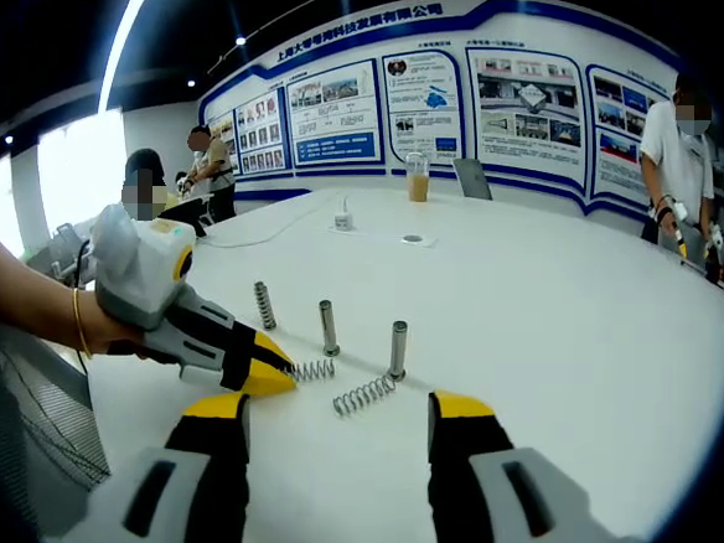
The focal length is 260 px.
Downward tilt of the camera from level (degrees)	26
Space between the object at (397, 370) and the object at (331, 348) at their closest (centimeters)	5
